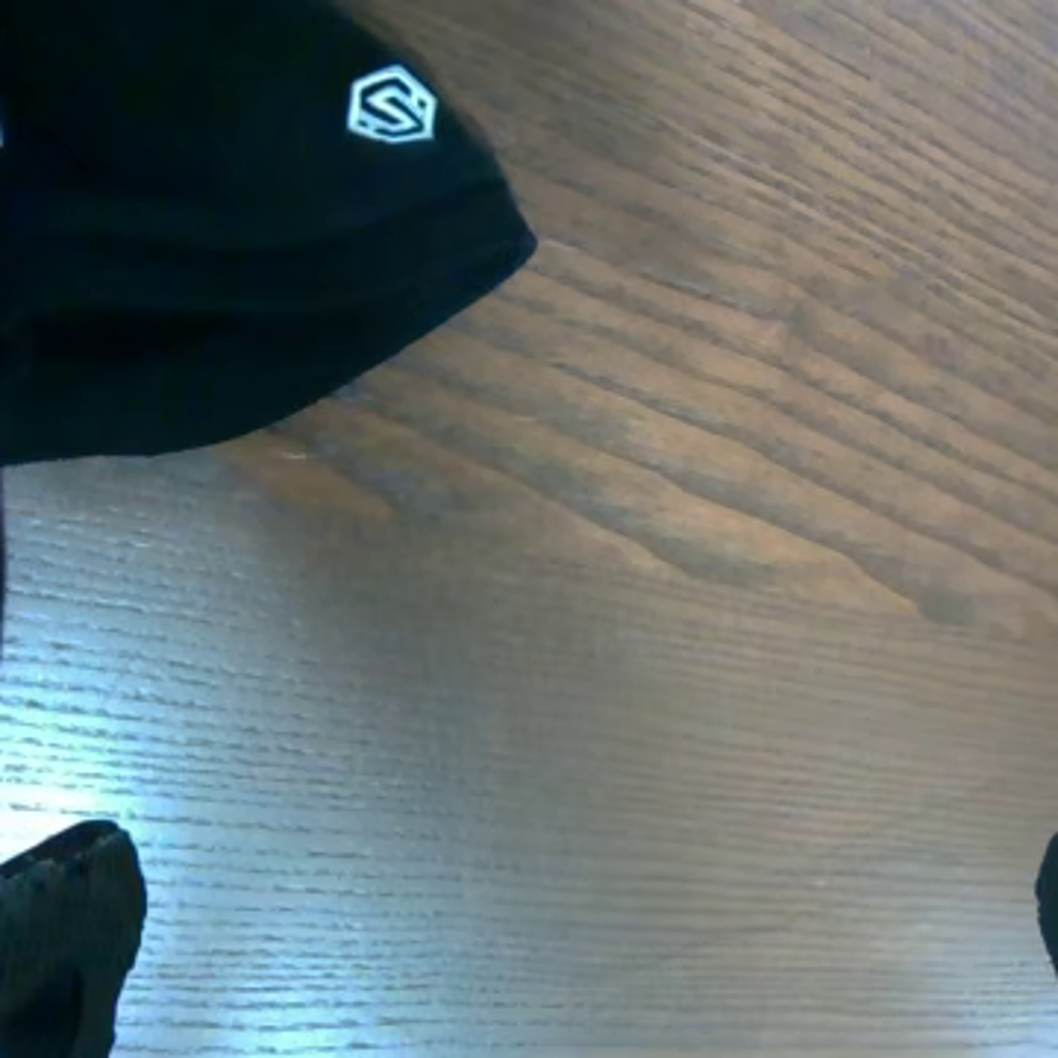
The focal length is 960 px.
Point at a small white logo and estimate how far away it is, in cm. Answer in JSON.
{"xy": [395, 104], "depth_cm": 19.3}
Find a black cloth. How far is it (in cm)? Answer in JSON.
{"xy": [95, 292], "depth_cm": 16.8}
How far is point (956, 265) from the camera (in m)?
0.274
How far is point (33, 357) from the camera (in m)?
0.170
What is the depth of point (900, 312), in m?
0.267
